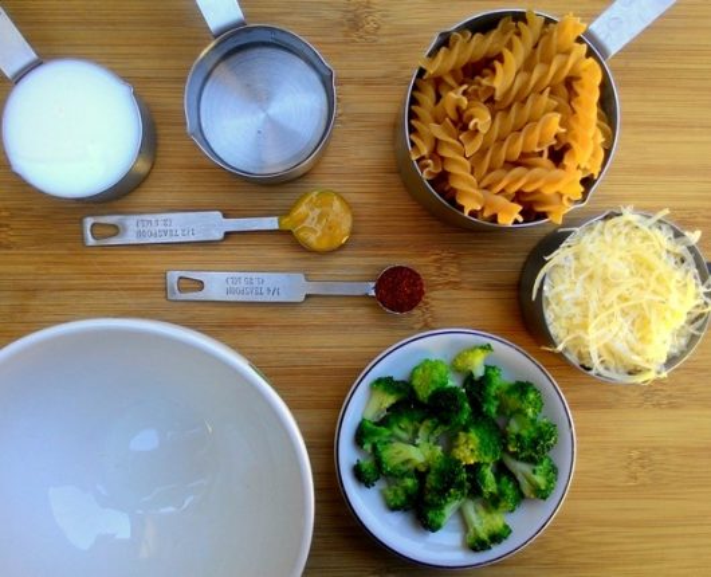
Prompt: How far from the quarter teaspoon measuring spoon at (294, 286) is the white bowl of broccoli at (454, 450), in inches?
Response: 3.8

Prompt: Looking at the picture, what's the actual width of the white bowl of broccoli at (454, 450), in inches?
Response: 3.9

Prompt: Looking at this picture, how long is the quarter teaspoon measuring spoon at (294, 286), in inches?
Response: 4.3

